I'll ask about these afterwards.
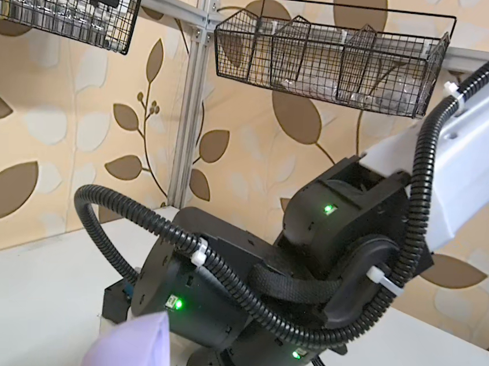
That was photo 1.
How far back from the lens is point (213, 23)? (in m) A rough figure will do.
0.90

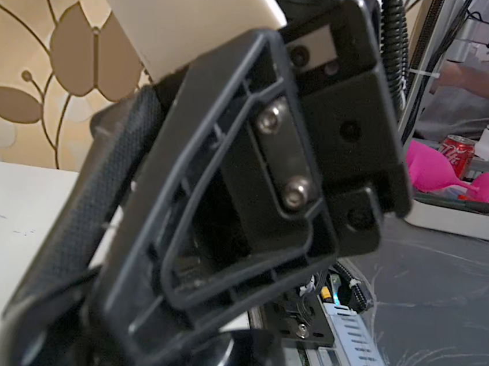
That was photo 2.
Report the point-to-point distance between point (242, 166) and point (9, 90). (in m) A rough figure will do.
0.70

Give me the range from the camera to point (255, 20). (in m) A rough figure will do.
0.13

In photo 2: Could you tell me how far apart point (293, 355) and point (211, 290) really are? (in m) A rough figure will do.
0.33

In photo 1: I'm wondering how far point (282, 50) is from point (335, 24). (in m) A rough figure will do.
0.11

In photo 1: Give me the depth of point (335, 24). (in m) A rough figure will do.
0.79

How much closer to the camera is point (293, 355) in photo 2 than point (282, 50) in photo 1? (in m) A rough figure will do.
0.44

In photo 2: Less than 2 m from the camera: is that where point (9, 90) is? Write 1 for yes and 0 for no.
1

